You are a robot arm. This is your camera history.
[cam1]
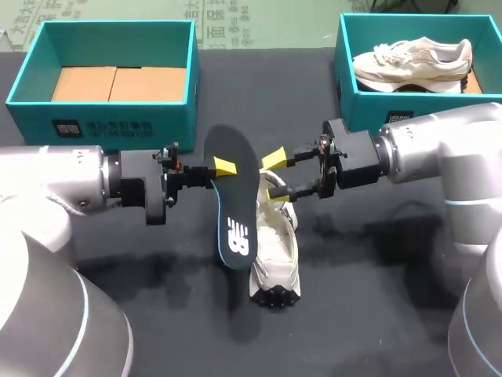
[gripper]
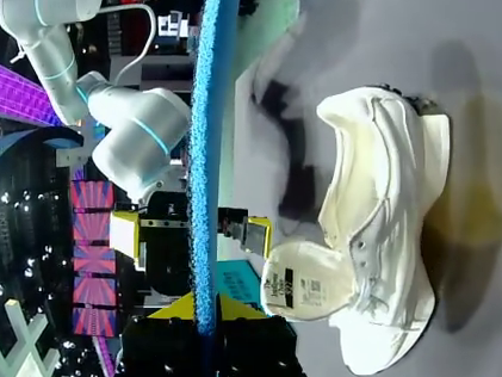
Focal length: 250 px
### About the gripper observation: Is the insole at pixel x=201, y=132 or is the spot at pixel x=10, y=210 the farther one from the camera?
Looks like the spot at pixel x=10, y=210.

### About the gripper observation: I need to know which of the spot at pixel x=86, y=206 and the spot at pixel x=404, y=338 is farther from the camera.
The spot at pixel x=86, y=206 is the farther one.

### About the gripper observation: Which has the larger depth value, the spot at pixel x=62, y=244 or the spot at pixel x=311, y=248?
The spot at pixel x=62, y=244 is deeper.

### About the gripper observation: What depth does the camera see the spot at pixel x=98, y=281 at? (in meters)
Close to 5.81 meters.

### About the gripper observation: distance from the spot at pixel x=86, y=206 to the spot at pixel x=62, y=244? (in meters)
It comes to 1.33 meters.

